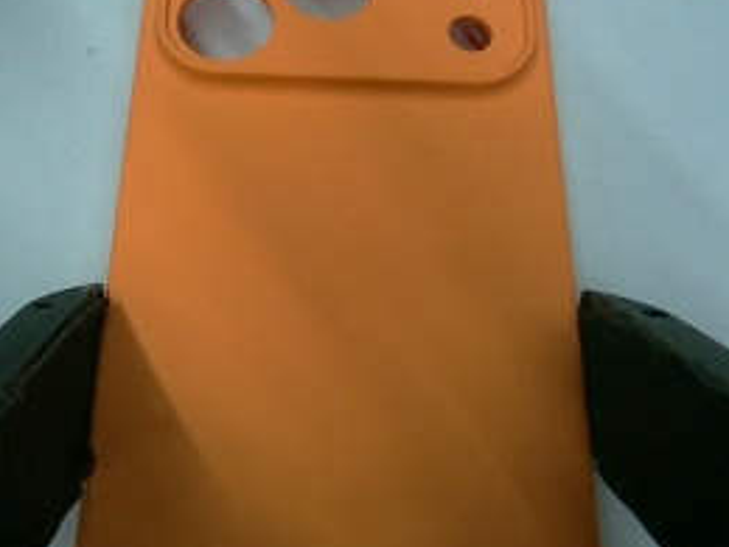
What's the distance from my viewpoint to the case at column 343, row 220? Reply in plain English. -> About 0.089m.
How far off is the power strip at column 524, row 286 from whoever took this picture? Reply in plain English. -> I'd need a view that shows the power strip, and this one doesn't.
